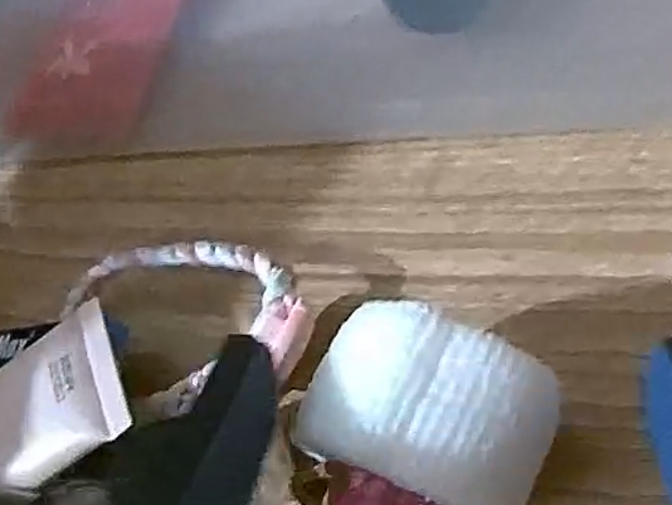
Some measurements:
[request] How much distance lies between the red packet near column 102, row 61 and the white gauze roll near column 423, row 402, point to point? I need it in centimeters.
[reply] That's roughly 11.4 centimeters.
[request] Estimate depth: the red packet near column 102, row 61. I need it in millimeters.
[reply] The red packet near column 102, row 61 sits about 167 millimeters away.
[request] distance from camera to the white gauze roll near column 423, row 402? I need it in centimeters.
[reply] The depth is 10.4 centimeters.
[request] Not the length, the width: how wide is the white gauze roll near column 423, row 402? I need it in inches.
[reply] About 1.0 inches across.
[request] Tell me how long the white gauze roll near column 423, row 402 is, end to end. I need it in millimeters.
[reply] Around 36 millimeters long.
